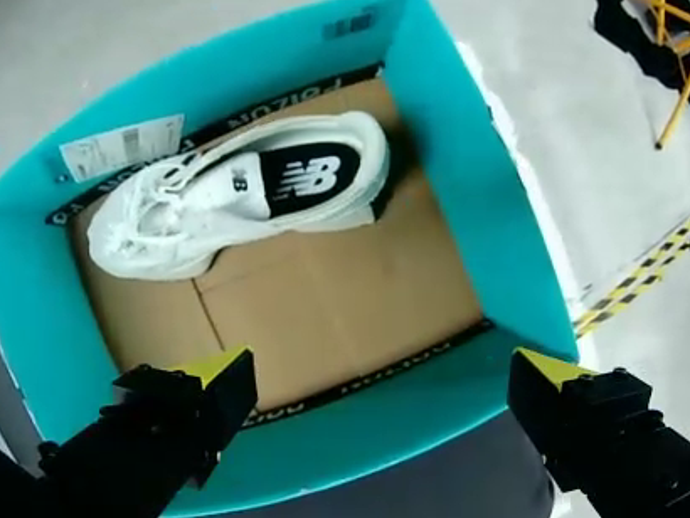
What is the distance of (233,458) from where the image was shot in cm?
25.9

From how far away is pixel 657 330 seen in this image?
1.18m

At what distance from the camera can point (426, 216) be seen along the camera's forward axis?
33.4 cm

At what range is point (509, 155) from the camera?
0.599 ft

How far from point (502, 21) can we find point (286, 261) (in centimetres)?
139.6

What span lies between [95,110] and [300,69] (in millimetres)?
163

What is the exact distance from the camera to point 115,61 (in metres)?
1.06

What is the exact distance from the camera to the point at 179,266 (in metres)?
0.30

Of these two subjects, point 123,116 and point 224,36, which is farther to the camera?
point 123,116

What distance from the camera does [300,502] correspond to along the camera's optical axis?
13.90 inches

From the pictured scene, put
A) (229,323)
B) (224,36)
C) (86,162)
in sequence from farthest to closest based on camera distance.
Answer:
1. (229,323)
2. (86,162)
3. (224,36)

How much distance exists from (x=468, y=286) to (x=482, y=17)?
130.2cm

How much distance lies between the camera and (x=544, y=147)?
111.9cm

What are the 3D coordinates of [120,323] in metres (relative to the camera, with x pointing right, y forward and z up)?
(-0.245, 0.329, -0.074)

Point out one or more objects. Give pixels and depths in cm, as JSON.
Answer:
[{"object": "sneaker", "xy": [249, 192], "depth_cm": 24.0}, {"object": "teal box", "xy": [350, 421], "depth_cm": 26.2}]

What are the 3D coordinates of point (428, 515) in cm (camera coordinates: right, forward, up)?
(9.4, 36.1, -33.2)

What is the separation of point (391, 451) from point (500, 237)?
165mm

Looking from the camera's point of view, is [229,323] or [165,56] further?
[165,56]
